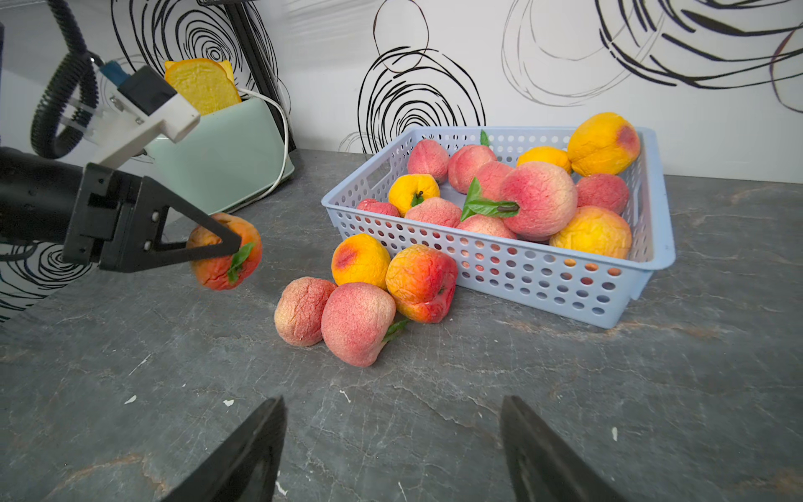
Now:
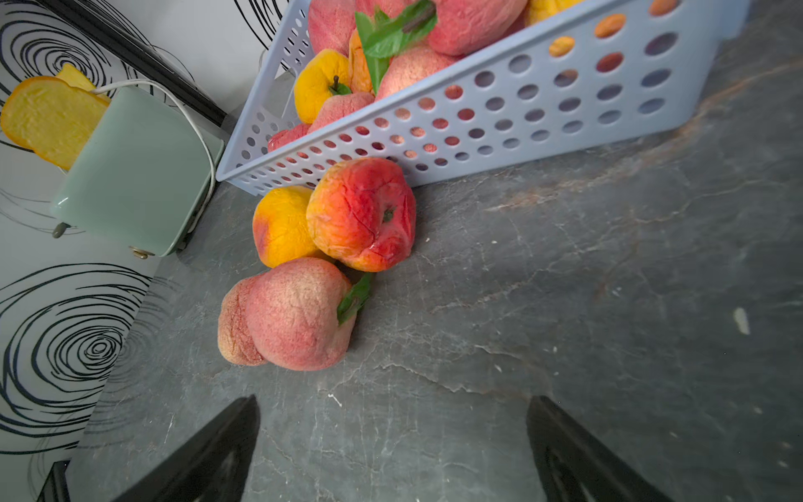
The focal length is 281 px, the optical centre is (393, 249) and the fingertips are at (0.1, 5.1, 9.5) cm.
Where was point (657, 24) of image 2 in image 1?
[609, 277]
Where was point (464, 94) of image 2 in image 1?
[516, 255]
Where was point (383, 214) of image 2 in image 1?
[440, 288]
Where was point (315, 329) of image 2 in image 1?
[378, 333]
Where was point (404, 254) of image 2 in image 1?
[437, 320]
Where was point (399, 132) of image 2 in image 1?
[469, 250]
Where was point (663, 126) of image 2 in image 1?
[600, 324]
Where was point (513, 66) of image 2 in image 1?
[545, 257]
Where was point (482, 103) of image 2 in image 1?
[522, 264]
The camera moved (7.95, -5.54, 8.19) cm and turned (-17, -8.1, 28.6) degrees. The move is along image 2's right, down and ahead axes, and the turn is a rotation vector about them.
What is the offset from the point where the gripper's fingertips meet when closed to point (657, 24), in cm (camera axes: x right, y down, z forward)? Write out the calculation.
Same point in image 1: (609, 277)
Lens distortion: small, but non-square pixels can throw off triangulation
Depth by eye ~ 9.4 cm
Right of the camera ~ 8.9 cm
Down from the camera ~ -7.0 cm
From the fingertips = (right, down, depth) - fingertips = (8.9, -7.0, 9.4) - (0.1, 5.1, 9.5) = (8.8, -12.1, -0.1) cm
Between the fingers? no
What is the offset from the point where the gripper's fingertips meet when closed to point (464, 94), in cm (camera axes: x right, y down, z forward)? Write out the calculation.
Same point in image 1: (516, 255)
Lens distortion: small
Corrected for the turn = (516, 255) rotated by (17, 8.1, -28.6) degrees = (540, 89)
Parallax in x = 540 - 464 = 76 px
Pixels from centre = 540 - 393 = 147 px
Depth = (focal length * move right - pixels from centre * move ahead) / parallax = (281 * 7.95 - 147 * 8.19) / 76 = (2233.95 - 1203.93) / 76 = 1030.02 / 76 = 13.6 cm
Right of the camera ~ 3.5 cm
Down from the camera ~ -7.0 cm
From the fingertips = (right, down, depth) - fingertips = (3.5, -7.0, 13.6) - (0.1, 5.1, 9.5) = (3.4, -12.1, 4.1) cm
Between the fingers? no
